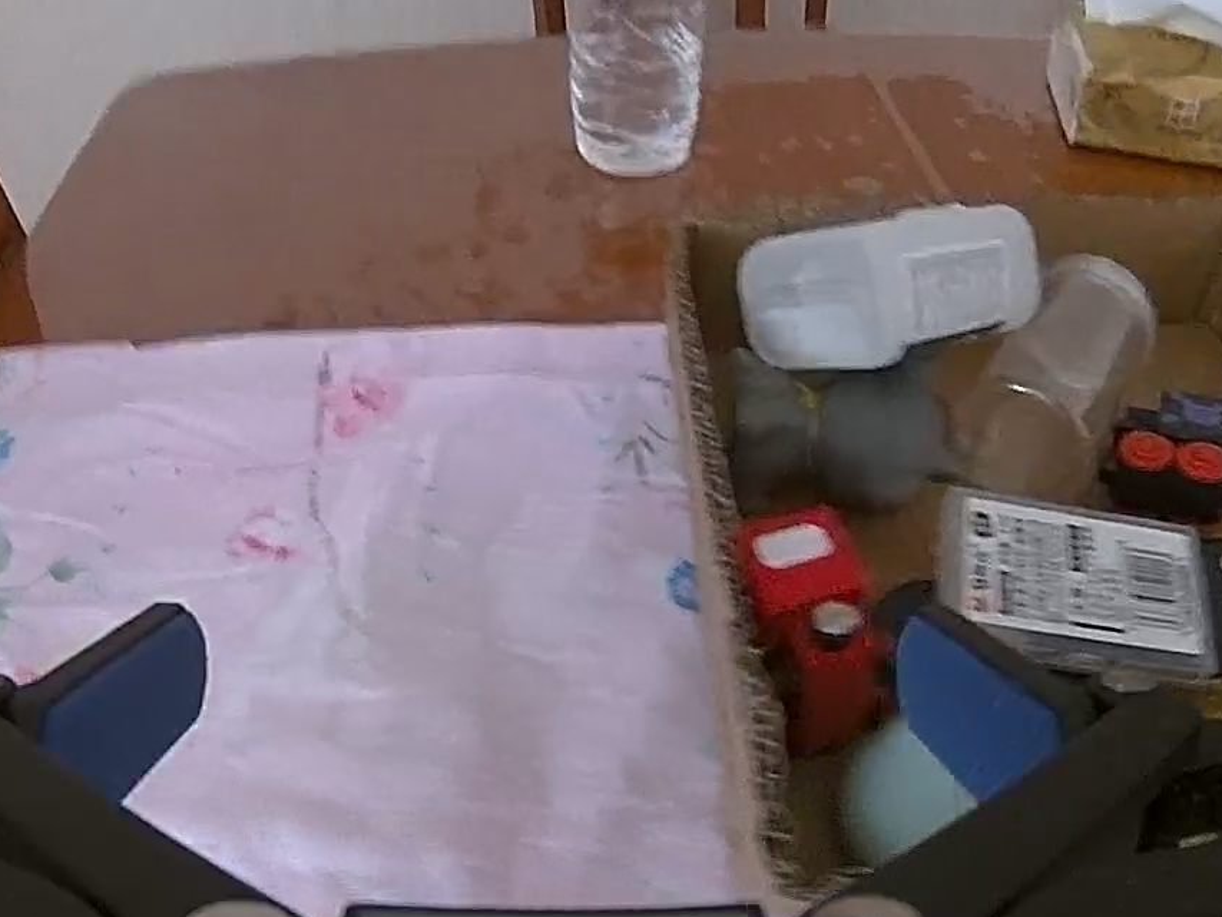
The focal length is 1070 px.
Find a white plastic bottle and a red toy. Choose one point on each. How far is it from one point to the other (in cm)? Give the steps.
White plastic bottle: at (888, 285), depth ≈ 29.7 cm
Red toy: at (817, 631), depth ≈ 24.4 cm
Offset across the image ≈ 9.2 cm
Depth offset = 29.7 - 24.4 = 5.3 cm
Distance = √(offset across the image² + depth offset²) = √(9.2² + 5.3²) = 10.6 cm
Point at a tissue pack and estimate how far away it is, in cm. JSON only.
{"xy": [1168, 89], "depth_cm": 50.6}
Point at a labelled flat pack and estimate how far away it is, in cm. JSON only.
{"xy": [1082, 583], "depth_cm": 27.6}
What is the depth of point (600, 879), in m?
0.262
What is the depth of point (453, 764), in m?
0.290
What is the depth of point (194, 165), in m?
0.569
